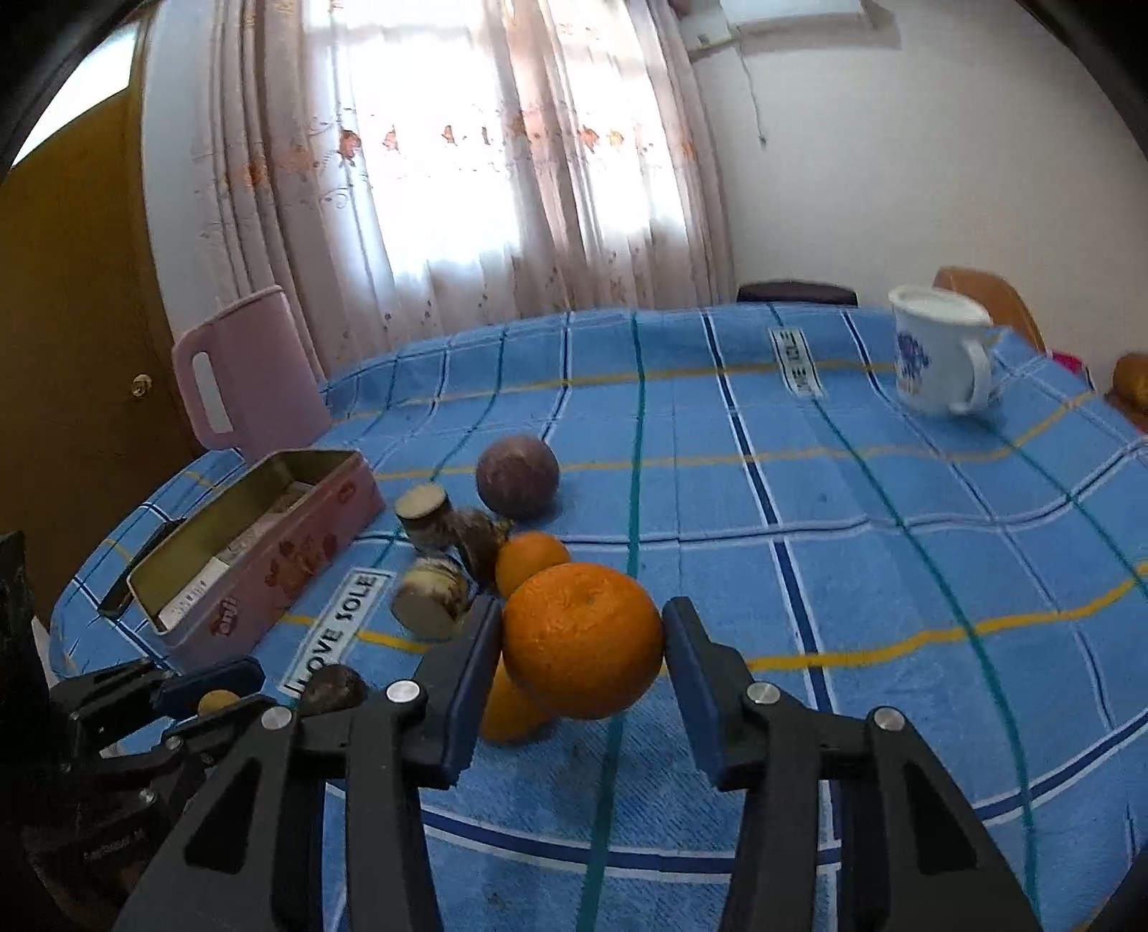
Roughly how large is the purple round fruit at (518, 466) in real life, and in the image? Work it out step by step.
Real size ≈ 4.9 cm
Edges: (518, 435), (518, 519)
Size in pixels = 519 − 435 = 84 px
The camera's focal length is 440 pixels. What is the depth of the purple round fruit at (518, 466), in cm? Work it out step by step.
Distance = focal length × real size ÷ size in pixels = 440 × 4.9 ÷ 84 = 25.7 cm
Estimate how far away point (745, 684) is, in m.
0.08
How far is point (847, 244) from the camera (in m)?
1.73
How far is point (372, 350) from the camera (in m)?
1.08
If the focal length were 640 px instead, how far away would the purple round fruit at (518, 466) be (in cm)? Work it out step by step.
Distance = focal length × real size ÷ size in pixels = 640 × 4.9 ÷ 84 = 37.3 cm
